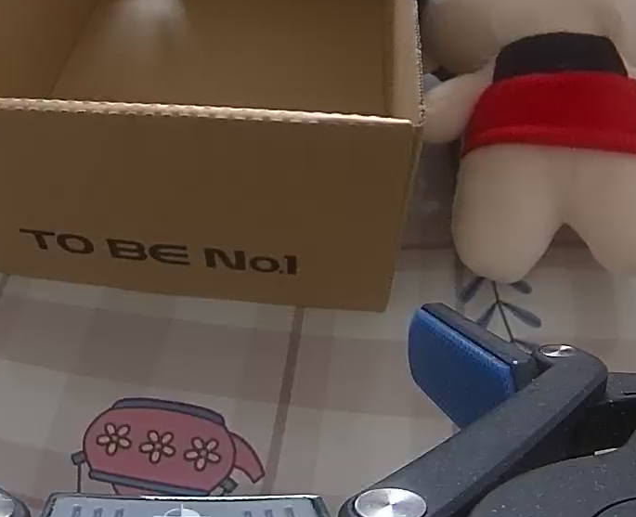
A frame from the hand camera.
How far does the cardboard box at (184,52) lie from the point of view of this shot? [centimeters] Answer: 42.1 centimeters
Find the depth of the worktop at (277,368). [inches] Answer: 11.4 inches
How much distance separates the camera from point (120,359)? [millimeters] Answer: 287 millimeters
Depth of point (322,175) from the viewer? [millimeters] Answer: 241 millimeters
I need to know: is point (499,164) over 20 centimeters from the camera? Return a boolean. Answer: true
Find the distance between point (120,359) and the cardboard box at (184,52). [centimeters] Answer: 22.0 centimeters
